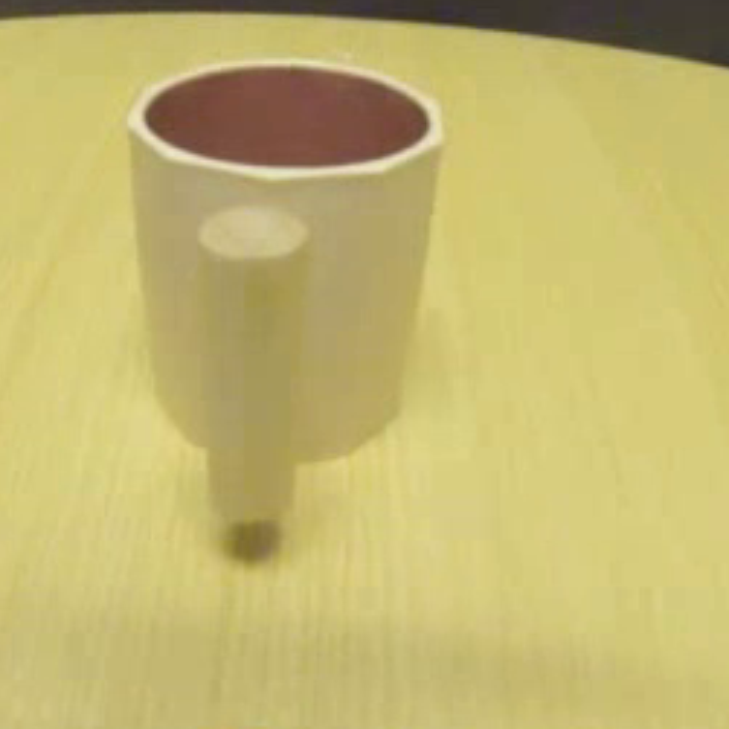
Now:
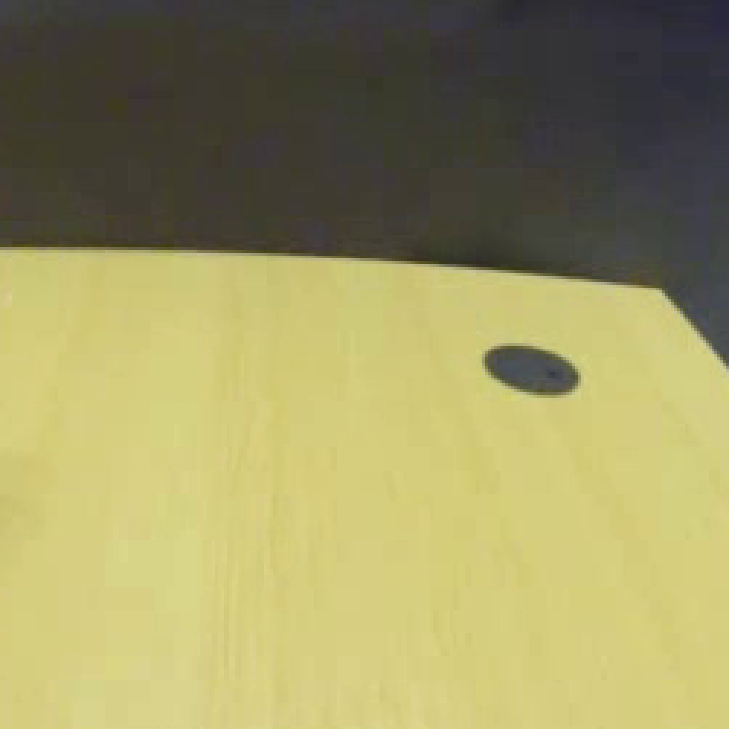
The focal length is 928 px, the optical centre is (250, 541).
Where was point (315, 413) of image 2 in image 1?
out of view
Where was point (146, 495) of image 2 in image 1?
[648, 248]
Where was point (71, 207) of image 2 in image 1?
out of view
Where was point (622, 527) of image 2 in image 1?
out of view
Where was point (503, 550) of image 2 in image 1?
out of view
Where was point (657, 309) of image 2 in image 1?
out of view
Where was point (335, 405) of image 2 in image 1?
out of view
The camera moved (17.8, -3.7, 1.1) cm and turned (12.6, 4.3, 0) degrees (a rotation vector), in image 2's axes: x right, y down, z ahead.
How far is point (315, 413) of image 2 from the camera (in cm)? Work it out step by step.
Same point in image 1: out of view, so can't triangulate
Estimated depth ≈ 41.9 cm
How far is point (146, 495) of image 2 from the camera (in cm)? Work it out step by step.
Same point in image 1: (648, 248)
Lens distortion: too large to triangulate
Estimated depth ≈ 36.3 cm
